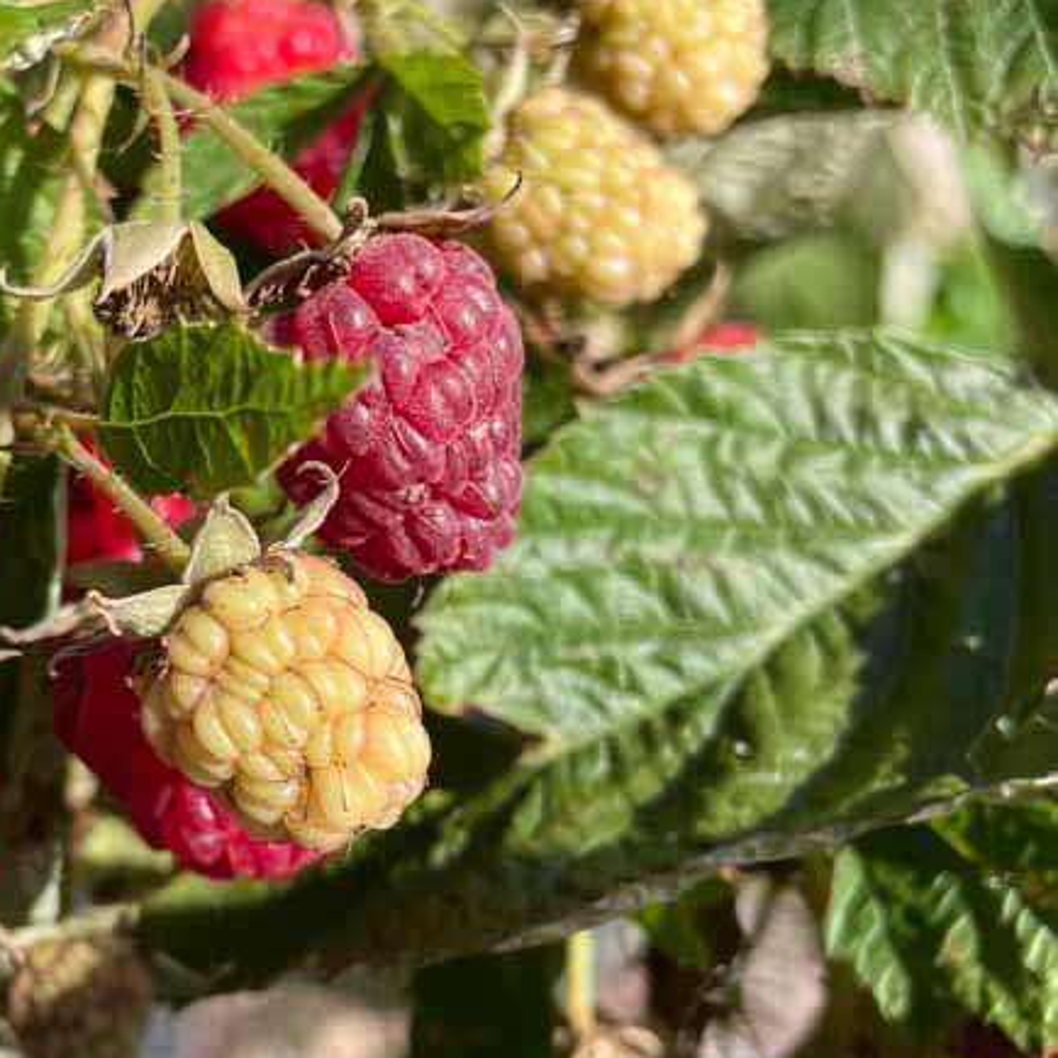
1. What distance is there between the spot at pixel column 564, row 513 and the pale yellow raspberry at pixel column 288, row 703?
Approximately 2.2 in
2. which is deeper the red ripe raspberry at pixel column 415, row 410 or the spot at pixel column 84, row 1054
The spot at pixel column 84, row 1054
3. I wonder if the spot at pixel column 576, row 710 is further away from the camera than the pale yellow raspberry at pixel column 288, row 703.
Yes
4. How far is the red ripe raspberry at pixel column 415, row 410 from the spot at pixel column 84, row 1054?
Approximately 2.8 in
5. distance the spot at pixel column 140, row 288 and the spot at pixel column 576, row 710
Approximately 2.3 in
